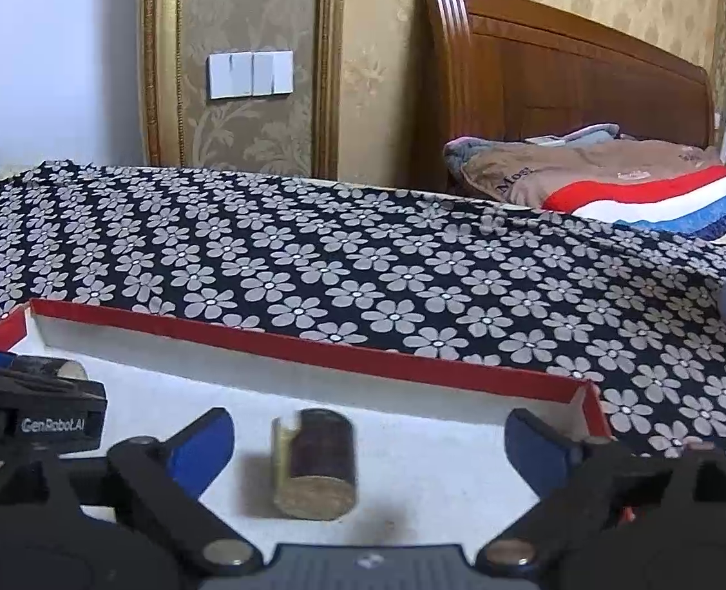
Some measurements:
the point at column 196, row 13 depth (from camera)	75.8 centimeters
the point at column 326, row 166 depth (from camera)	105.1 centimeters
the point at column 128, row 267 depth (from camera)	35.8 centimeters
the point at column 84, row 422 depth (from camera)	13.8 centimeters
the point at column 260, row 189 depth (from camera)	51.9 centimeters
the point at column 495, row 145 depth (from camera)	106.3 centimeters
